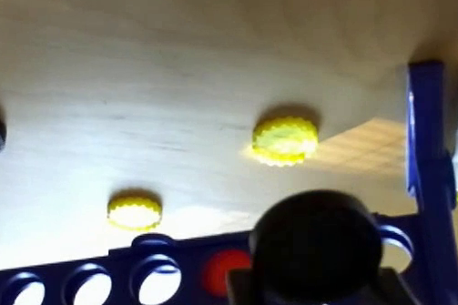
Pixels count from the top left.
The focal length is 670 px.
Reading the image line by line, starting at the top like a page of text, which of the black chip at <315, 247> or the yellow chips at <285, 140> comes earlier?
The yellow chips.

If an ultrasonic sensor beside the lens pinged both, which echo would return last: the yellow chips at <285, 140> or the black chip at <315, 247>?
The yellow chips.

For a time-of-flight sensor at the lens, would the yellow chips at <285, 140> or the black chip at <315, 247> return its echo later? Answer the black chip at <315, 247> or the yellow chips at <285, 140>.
The yellow chips.

